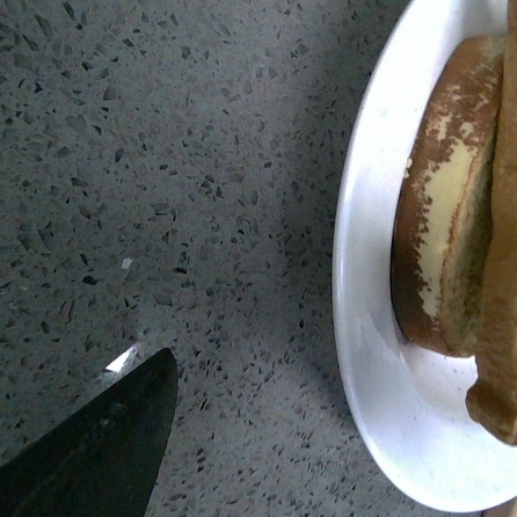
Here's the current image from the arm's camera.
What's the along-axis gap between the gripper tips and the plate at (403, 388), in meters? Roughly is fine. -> 0.03 m
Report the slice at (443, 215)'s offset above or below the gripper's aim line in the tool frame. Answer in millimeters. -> 22 mm up
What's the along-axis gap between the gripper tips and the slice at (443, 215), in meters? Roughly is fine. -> 0.04 m
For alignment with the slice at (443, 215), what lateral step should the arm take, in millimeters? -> 21 mm to the right
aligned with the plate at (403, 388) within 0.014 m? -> Nope
